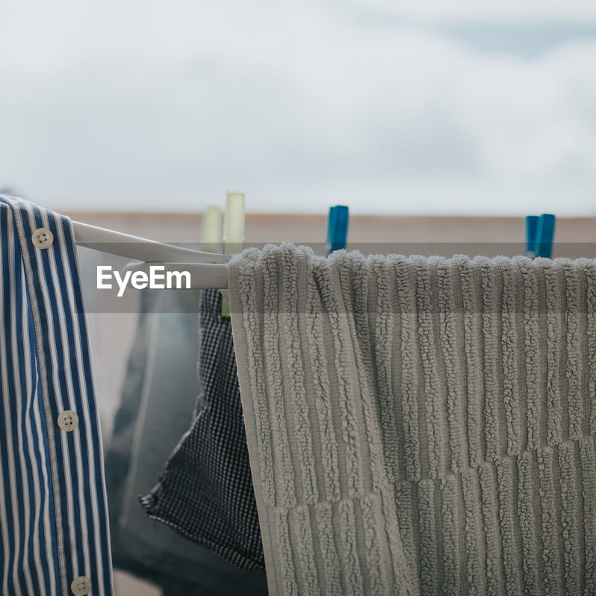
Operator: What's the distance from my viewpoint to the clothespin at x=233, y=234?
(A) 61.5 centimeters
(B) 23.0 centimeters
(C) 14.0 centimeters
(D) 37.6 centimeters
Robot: (D)
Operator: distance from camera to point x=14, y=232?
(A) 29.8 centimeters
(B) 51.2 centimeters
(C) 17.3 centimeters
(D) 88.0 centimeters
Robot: (A)
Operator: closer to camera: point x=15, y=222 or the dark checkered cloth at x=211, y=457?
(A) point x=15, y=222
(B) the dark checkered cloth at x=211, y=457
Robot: (A)
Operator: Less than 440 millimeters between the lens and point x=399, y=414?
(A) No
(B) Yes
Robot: (B)
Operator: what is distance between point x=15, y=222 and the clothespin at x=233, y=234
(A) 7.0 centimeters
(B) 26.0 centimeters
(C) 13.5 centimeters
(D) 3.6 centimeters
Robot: (C)
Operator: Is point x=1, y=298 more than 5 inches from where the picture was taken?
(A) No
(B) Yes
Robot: (B)
